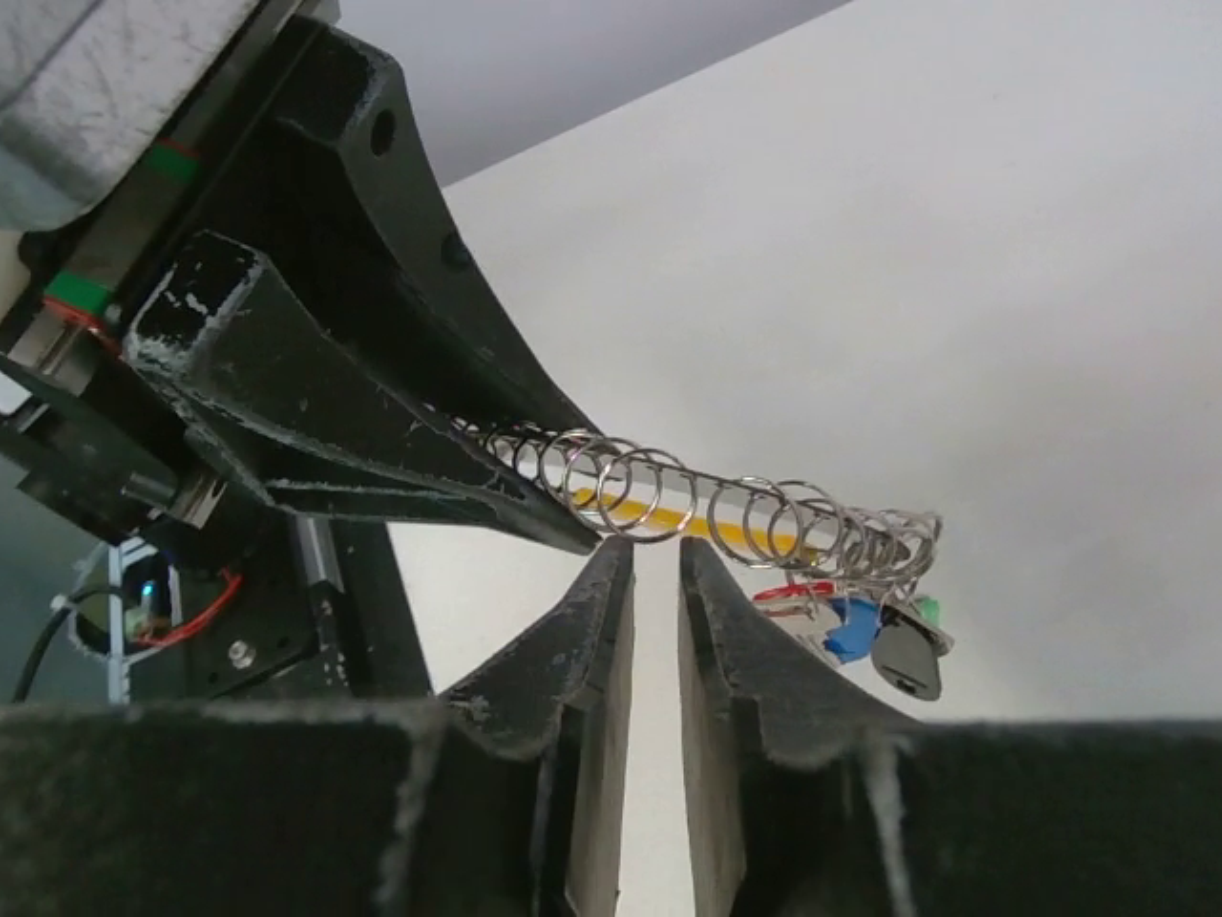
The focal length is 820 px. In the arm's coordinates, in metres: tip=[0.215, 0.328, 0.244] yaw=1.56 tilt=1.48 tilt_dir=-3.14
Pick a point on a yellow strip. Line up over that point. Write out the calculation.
Yellow strip: pixel (783, 543)
Spot straight below the gripper: (787, 808)
Offset right in the picture ≈ 0.022 m
Offset up in the picture ≈ 0.020 m
Picture right, in the arm's axes = (cos(yaw), sin(yaw)) = (cos(1.56), sin(1.56)) = (0.011, 1.000)
Picture up, in the arm's axes = (-sin(yaw), cos(yaw)) = (-1.000, 0.011)
Move = offset right × picture right + offset up × picture up = 0.022 × (0.011, 1.000) + 0.020 × (-1.000, 0.011) = (-0.020, 0.022) m
New position = tip + move = (0.215, 0.328) + (-0.020, 0.022) = (0.195, 0.350) m
Length of the move = √((-0.020)² + 0.022²) = 0.030 m
Lined up before the move (within 0.02 m)? 0.030 ≥ 0.02, so no
